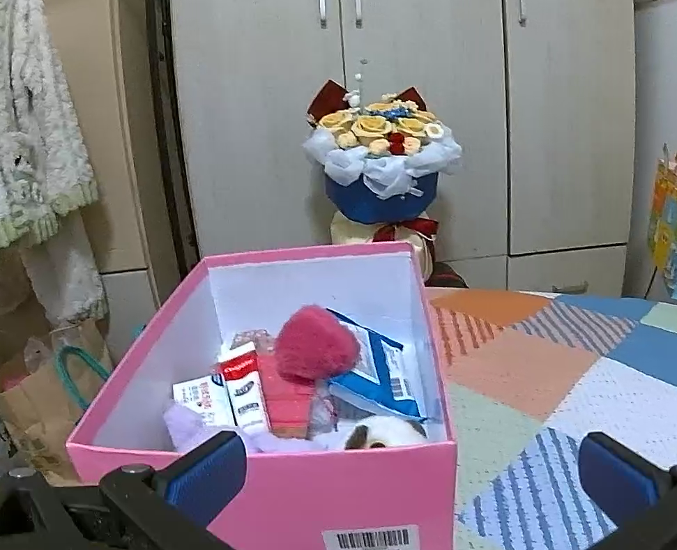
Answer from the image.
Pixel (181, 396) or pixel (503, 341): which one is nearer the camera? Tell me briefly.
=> Pixel (181, 396) is nearer.
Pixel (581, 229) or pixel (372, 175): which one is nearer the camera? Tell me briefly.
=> Pixel (372, 175) is nearer.
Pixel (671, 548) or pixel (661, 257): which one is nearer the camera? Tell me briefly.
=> Pixel (671, 548) is nearer.
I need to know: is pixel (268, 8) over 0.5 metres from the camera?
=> Yes
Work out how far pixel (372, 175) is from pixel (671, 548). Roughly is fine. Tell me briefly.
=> Looks like 0.80 metres.
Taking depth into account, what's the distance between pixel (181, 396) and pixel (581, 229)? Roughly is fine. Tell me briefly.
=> Looks like 1.11 metres.
